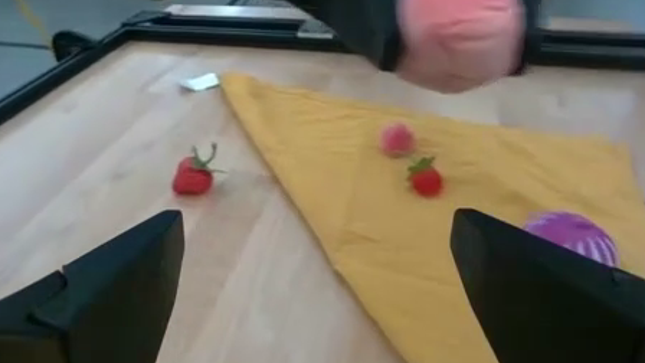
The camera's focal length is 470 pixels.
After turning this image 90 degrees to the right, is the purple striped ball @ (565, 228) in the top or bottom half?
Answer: bottom
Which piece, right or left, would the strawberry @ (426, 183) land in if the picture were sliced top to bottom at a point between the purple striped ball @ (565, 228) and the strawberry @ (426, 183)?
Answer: left
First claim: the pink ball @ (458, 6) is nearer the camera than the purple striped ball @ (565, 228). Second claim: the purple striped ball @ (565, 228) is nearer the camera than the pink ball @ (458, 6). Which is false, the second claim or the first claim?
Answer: the second claim
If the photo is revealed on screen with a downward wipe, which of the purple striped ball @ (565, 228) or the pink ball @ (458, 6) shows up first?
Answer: the pink ball
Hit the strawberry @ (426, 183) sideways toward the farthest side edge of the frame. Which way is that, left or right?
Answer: left
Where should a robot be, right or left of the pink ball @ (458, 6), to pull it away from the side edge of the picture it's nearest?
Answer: left
